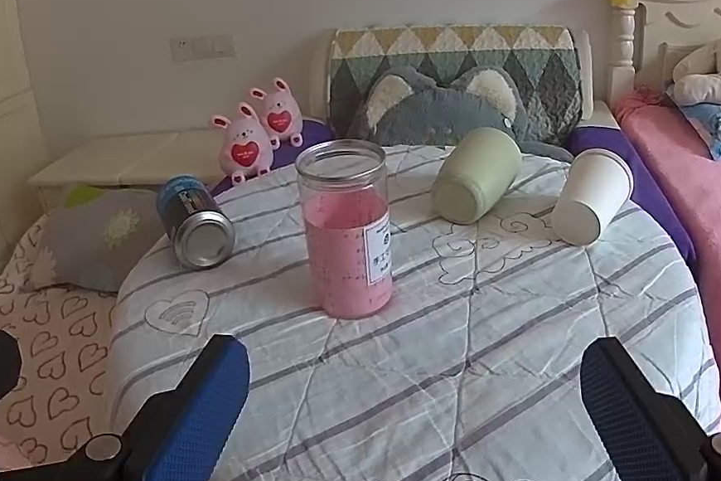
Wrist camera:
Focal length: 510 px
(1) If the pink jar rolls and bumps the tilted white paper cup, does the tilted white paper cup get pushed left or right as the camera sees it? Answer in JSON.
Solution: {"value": "right"}
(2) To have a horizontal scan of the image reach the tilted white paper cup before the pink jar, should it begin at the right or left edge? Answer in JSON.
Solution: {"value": "right"}
